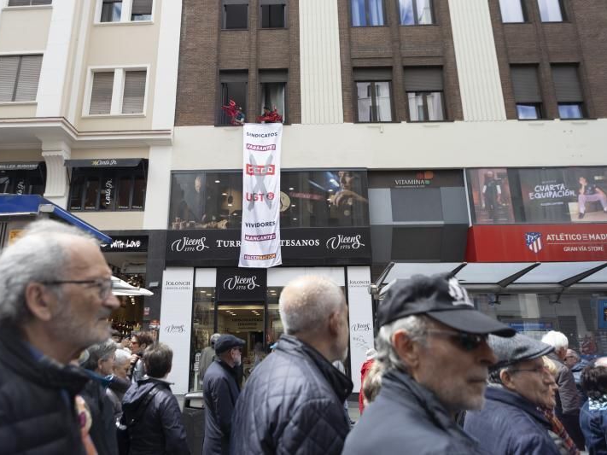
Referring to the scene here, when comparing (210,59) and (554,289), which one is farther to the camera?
(210,59)

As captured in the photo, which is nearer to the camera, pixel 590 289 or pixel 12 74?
pixel 590 289

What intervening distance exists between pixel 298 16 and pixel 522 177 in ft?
33.5

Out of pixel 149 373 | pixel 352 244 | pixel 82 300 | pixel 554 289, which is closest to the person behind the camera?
pixel 82 300

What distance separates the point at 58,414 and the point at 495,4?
19.4 meters

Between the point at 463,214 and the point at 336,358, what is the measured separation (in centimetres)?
1317

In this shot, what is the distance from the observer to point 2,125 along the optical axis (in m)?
13.6

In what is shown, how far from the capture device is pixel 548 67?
15.8m

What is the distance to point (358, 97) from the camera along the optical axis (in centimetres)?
1589

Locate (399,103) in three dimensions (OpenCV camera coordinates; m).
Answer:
(3.52, -4.58, 15.57)

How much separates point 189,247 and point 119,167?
4.08m

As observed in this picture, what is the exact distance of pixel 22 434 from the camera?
1.26 meters

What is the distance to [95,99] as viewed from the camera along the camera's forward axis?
15.4 metres

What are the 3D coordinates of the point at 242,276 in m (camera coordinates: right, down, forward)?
(-2.02, 1.61, 13.77)

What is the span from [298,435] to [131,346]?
697 centimetres

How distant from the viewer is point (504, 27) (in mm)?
16179

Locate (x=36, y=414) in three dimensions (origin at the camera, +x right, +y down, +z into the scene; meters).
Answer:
(-0.86, 0.60, 1.31)

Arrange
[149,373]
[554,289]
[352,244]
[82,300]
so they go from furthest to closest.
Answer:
[352,244], [554,289], [149,373], [82,300]

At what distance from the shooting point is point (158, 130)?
14690 mm

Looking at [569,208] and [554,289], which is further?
[569,208]

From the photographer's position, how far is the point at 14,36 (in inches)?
589

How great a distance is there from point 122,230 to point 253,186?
15.5ft

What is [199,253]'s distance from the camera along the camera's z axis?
45.3 feet
